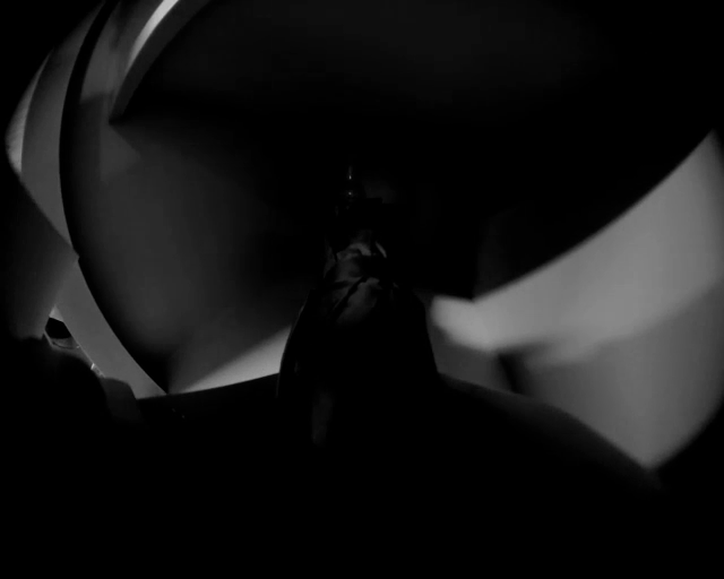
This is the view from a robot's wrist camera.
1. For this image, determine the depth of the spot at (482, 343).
15.8 cm
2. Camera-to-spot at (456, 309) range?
21.0 cm
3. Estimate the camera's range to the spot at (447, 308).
21.3 cm
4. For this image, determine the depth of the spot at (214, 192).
11.1 cm
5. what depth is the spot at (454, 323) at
18.6 cm
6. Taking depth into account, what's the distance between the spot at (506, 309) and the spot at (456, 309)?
7.3 cm
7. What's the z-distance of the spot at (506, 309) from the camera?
14.0 cm
